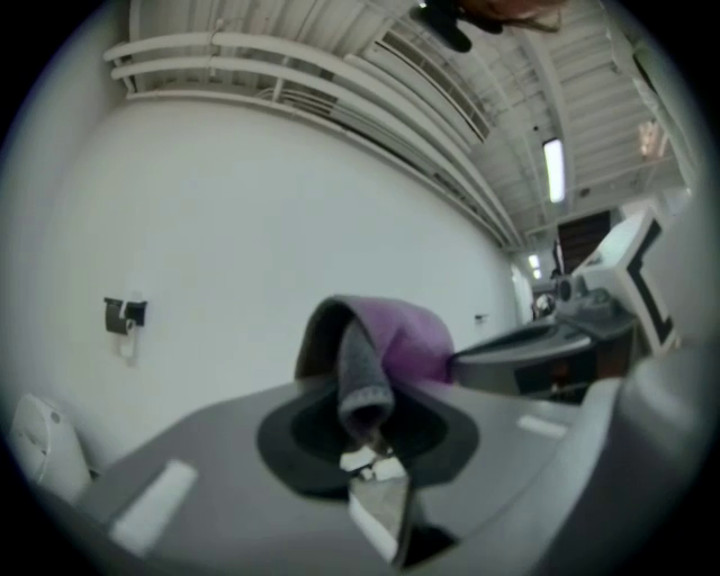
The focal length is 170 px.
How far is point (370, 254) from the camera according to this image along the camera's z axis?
1.064 m

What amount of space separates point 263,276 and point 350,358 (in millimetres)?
773

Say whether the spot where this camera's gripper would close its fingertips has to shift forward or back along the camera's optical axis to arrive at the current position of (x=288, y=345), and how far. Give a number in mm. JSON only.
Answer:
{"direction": "forward", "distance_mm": 617}

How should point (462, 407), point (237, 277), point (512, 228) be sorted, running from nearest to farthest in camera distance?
point (462, 407)
point (237, 277)
point (512, 228)

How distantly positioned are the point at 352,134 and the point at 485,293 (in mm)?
2444

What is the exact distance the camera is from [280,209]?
0.795 metres

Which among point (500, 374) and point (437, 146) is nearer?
point (500, 374)

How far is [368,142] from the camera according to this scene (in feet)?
3.649

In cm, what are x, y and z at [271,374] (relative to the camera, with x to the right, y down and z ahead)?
(-39.9, 38.8, 66.3)

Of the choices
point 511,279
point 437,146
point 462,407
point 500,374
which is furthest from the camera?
point 511,279

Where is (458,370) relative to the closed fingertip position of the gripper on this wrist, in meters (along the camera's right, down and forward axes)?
(0.072, 0.014, 0.008)

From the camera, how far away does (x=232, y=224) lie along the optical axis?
657mm

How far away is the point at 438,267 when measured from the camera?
1.461 meters

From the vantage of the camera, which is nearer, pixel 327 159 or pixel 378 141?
pixel 327 159

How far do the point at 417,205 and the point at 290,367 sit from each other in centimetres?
163.0

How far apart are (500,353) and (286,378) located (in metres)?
0.829

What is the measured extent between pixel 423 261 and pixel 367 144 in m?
1.075

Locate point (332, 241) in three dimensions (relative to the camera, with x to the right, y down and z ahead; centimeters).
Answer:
(-15.9, -26.7, 93.4)

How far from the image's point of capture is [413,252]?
1299mm

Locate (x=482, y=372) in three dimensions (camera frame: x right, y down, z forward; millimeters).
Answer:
(87, 61, 98)

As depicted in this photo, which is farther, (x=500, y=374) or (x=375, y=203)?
(x=375, y=203)

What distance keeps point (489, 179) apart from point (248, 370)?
3136 mm

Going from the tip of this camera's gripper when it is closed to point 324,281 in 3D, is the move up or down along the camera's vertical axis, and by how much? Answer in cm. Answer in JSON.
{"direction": "up", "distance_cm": 8.7}

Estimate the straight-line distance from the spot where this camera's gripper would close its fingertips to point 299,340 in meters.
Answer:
0.738

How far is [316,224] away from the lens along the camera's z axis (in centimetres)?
89.4

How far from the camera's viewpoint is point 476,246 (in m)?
2.119

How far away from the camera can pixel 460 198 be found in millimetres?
1883
